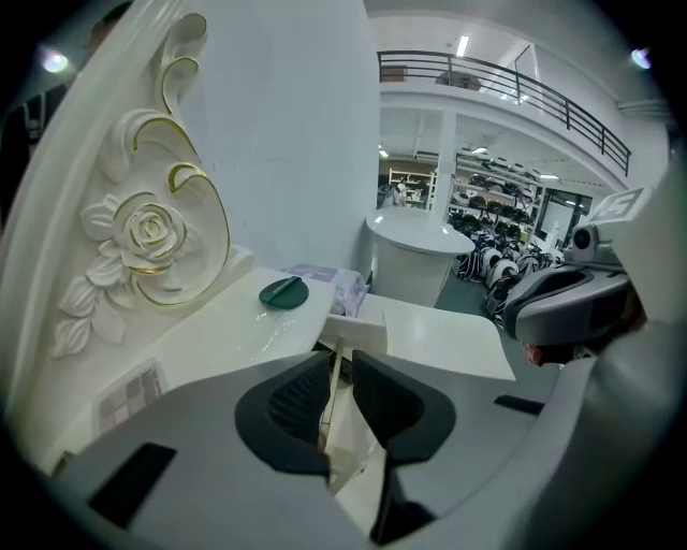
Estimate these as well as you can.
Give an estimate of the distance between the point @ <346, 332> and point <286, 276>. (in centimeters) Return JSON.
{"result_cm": 10.9}
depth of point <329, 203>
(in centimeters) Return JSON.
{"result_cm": 50.3}
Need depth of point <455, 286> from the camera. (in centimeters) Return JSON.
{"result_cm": 159.6}
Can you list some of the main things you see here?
Carved white panel, dark green object, round white table, shelves, railing, gripper
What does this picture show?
A robot gripper reaches over white ornate furniture in a bright workshop-like room with a balcony and full shelves in the background.
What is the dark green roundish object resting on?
A white surface
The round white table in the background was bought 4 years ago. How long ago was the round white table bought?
4 years ago
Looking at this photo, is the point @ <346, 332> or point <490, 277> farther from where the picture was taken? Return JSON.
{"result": "point <490, 277>"}
